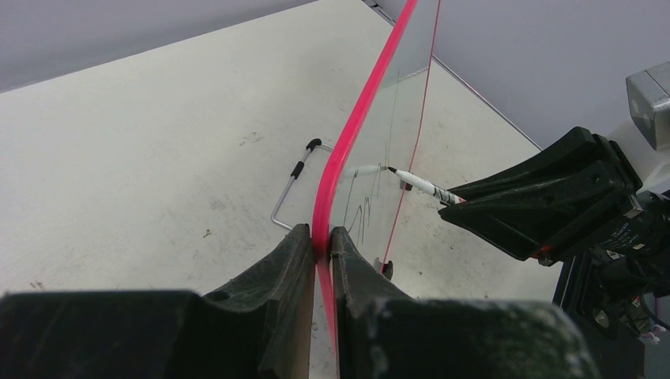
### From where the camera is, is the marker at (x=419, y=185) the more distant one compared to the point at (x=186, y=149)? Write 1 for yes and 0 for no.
0

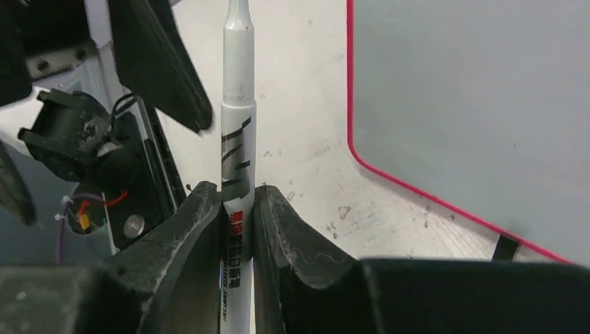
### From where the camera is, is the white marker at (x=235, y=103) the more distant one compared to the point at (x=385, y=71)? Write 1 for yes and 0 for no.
0

